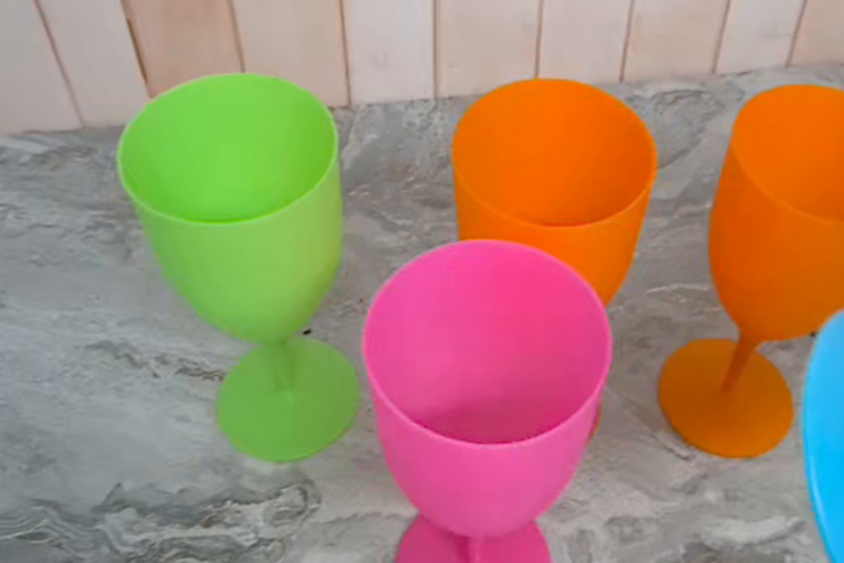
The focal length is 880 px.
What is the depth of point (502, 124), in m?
0.380
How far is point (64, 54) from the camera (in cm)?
58.2
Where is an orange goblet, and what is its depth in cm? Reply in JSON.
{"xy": [825, 186], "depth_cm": 40.6}
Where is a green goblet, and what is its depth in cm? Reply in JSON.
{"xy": [234, 153], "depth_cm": 38.3}
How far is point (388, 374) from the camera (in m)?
0.312
